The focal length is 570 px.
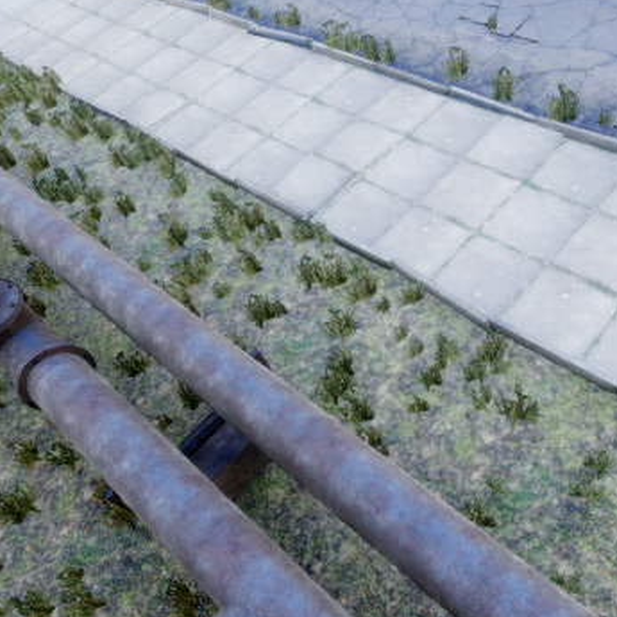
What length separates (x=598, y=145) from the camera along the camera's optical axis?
721 cm

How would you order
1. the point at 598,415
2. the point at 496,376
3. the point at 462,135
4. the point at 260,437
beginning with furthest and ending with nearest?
the point at 462,135 → the point at 496,376 → the point at 598,415 → the point at 260,437

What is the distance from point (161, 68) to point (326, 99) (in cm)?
375

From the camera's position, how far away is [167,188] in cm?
936

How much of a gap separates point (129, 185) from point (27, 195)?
2039 millimetres

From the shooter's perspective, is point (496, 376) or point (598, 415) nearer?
point (598, 415)

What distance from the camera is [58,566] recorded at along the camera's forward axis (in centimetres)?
589

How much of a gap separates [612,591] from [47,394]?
523cm

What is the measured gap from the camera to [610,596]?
4071 mm

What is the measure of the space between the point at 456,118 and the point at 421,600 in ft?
21.6

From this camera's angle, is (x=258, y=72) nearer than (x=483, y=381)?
No

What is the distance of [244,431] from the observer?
4.86m

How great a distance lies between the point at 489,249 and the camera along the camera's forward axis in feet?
22.1

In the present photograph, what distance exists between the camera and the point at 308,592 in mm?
3762

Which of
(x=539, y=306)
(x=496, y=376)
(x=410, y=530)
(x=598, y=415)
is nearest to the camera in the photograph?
(x=410, y=530)

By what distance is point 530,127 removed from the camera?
7.75 m

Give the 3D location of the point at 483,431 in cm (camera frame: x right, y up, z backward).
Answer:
(173, -122, -531)

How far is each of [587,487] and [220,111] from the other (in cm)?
830

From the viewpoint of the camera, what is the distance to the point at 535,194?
23.1ft

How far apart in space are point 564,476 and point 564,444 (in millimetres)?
324

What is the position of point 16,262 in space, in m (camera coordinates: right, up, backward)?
(-4.12, 0.58, -9.27)

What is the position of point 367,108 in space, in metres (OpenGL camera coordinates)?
(0.99, 3.00, -9.18)

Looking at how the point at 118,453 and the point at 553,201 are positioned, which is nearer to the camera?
the point at 118,453
